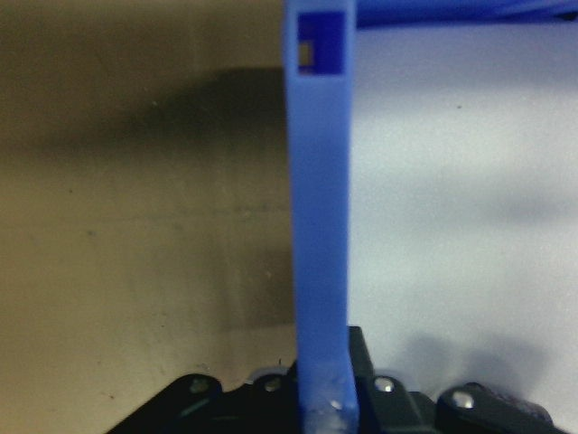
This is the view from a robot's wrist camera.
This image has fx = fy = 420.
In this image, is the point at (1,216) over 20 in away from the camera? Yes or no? no
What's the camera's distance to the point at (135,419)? It's about 0.099 m away.
